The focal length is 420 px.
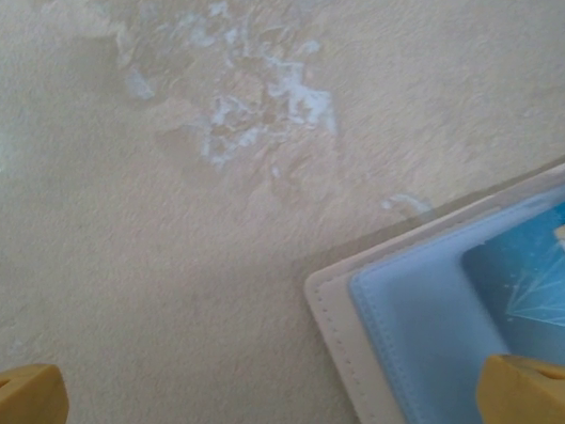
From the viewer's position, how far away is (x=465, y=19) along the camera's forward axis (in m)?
0.127

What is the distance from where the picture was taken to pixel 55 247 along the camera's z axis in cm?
12.6

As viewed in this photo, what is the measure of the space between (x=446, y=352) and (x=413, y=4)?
0.102 meters

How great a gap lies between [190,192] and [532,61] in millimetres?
107

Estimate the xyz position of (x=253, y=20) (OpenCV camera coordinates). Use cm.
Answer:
(-0.9, -6.0, 13.1)

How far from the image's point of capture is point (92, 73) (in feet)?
0.433

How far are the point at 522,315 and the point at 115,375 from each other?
0.114m

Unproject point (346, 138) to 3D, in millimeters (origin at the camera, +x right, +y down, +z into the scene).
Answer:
(19, -22, 124)

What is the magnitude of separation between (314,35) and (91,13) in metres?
0.073

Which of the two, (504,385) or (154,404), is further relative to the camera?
(154,404)

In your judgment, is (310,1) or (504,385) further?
(310,1)

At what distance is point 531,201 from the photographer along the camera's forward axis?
117mm

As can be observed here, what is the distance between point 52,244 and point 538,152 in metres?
0.147

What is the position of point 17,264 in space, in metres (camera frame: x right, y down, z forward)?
(-0.083, 0.016, 0.126)

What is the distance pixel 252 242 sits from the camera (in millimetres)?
122

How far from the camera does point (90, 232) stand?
0.412 ft

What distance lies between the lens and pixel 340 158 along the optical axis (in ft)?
0.406

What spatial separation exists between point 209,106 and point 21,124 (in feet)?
0.205

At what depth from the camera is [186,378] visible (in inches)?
4.66

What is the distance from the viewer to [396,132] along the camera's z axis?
12.4 centimetres
